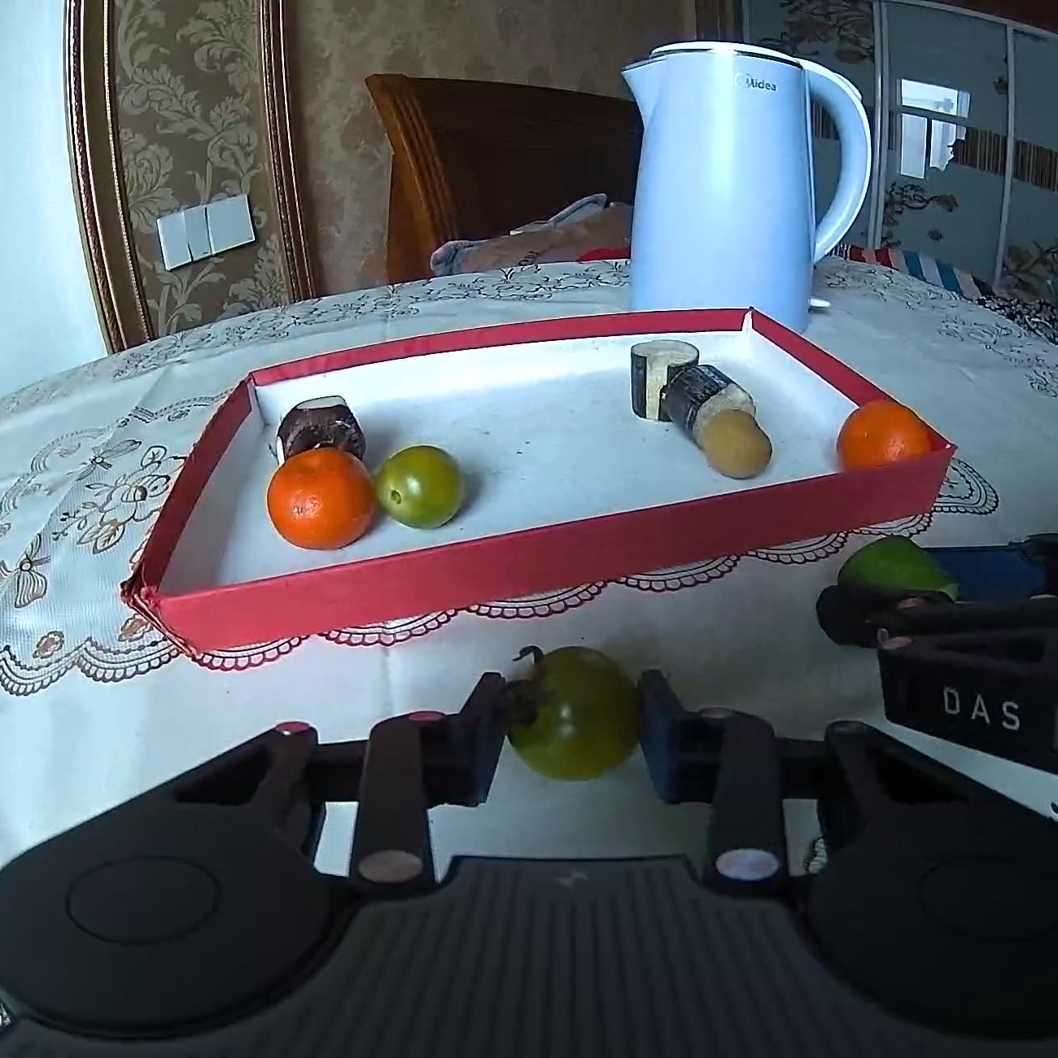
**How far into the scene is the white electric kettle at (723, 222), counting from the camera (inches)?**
roughly 15.3in

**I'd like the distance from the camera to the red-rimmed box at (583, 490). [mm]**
roughly 259mm

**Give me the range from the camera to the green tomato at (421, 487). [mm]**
roughly 223mm

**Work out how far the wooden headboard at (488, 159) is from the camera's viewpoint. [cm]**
roughly 119.2cm

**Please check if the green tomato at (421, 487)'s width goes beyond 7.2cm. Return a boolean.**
false

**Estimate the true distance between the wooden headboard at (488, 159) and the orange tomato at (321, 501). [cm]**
roughly 130.3cm

